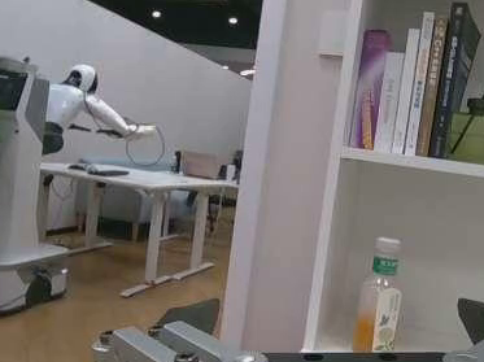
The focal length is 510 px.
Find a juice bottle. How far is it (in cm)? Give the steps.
Location: (379, 306)
Opposite edges: (361, 292), (400, 299)
Size in pixels = √((400 - 361)² + (299 - 292)²) = 40 px
True size ≈ 6.3 cm
Distance from the camera = focal length · true size / size in pixels = 510 · 6.3 / 40 = 80.3 cm
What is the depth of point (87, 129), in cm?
336.8
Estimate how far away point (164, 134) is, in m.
5.649
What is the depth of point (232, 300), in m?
1.133
